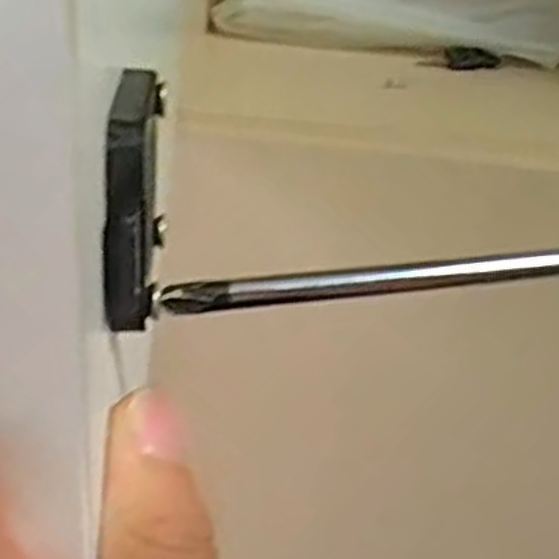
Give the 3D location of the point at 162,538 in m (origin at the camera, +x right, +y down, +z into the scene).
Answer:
(-0.019, 0.041, 0.141)

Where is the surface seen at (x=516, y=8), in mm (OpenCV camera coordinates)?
(181, -206, 697)

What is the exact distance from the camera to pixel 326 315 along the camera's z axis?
706 millimetres

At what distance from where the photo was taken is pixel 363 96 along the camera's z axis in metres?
0.613

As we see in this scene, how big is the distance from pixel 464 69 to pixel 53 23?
59.7 centimetres

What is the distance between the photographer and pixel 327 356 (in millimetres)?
731

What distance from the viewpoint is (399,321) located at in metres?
0.682

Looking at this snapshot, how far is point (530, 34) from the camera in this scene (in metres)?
0.677

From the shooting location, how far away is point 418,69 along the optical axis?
65.6 cm

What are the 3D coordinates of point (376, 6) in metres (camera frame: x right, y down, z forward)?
(0.071, -0.200, 0.667)

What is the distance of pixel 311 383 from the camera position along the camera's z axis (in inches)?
29.70

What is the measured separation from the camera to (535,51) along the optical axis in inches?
26.29

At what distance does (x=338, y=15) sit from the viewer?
0.665m
